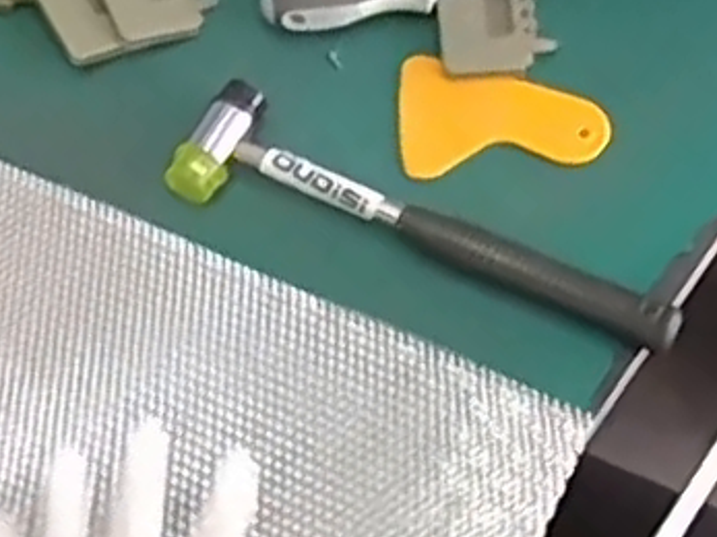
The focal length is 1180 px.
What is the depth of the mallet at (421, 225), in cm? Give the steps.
Edges: (198, 118), (661, 348)
Actual size ~ 23.5 cm
Apparent size = sqrt((661 - 198)**2 + (348 - 118)**2) = 517 px
Depth = focal length * actual size / apparent size = 1180 * 23.5 / 517 = 53.6 cm
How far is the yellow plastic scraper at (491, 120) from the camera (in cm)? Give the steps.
Edges: (396, 118), (610, 118)
Actual size ~ 10.6 cm
Apparent size = 610 - 396 = 214 px
Depth = focal length * actual size / apparent size = 1180 * 10.6 / 214 = 58.4 cm
